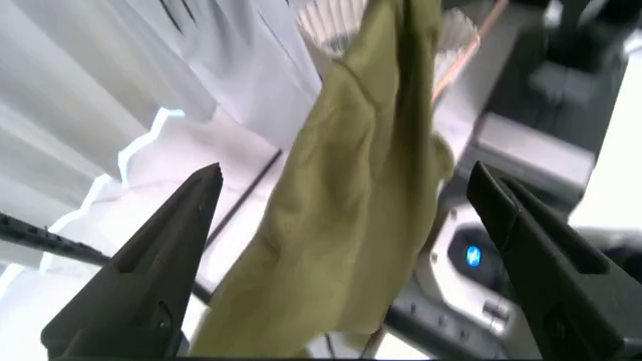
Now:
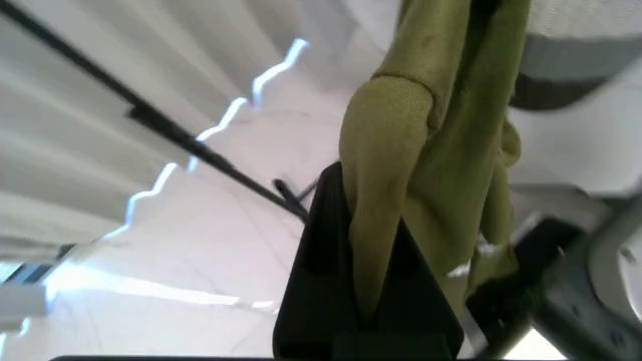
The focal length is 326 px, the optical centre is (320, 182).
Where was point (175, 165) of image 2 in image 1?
[22, 268]
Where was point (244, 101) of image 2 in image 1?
[109, 178]
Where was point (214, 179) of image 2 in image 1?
[79, 271]
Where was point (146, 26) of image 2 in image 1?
out of view
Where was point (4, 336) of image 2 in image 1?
out of view
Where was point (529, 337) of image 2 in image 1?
[383, 342]
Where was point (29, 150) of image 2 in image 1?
out of view
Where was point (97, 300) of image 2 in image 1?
out of view
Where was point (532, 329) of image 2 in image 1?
[384, 335]
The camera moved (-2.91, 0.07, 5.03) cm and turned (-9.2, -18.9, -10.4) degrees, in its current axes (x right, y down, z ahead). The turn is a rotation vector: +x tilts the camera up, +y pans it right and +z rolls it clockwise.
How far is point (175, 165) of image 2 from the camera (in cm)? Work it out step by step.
In image 1: (22, 268)
Lens distortion: too large to triangulate
Estimated depth ≈ 147.5 cm
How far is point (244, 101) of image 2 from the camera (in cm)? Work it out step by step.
In image 1: (109, 178)
Lens distortion: small
Corrected for the turn = (109, 178) rotated by (9.2, 18.9, 10.4) degrees = (244, 104)
Shift in y = 104 - 101 = 3 px, too small to triangulate
Estimated depth ≈ 149.3 cm
